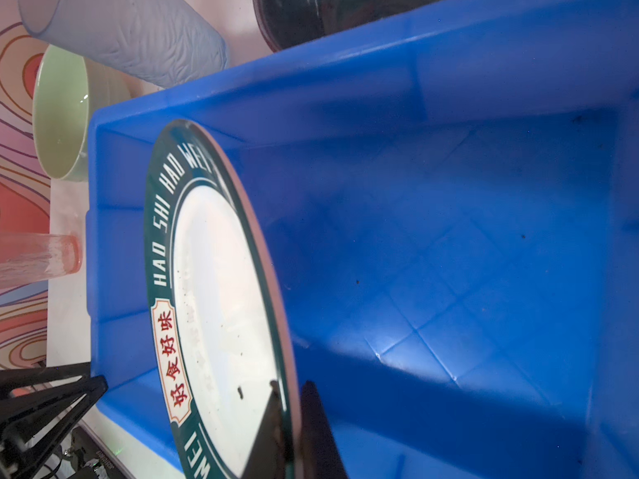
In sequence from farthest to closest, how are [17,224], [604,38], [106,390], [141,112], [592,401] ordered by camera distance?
[17,224]
[106,390]
[141,112]
[592,401]
[604,38]

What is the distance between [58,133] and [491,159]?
50.1cm

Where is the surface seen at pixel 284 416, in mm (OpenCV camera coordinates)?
(-10, 45, 74)

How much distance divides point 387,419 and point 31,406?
26.5cm

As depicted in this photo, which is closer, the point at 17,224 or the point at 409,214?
the point at 409,214

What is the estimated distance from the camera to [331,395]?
0.760 ft

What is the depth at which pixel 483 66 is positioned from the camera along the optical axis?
0.12 m

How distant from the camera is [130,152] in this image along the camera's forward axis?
238 millimetres

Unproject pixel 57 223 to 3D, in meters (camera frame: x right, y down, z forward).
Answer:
(-0.474, -0.028, 0.459)

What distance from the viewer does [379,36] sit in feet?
0.38

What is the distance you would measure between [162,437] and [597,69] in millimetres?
311

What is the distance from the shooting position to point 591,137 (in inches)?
6.36

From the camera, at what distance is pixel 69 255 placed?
1.337ft

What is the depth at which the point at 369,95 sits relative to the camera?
152 mm

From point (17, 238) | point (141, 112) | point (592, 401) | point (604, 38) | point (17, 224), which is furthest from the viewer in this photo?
point (17, 224)

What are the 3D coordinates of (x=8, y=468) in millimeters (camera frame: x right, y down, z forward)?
(-224, 155, 179)

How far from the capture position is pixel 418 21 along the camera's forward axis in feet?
0.35

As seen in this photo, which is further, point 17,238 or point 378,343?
point 17,238

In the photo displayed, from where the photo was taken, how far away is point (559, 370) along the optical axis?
0.17 m

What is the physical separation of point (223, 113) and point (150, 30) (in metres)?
0.10

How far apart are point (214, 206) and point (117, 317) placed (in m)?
0.19

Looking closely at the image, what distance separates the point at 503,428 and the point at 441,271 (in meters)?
0.10
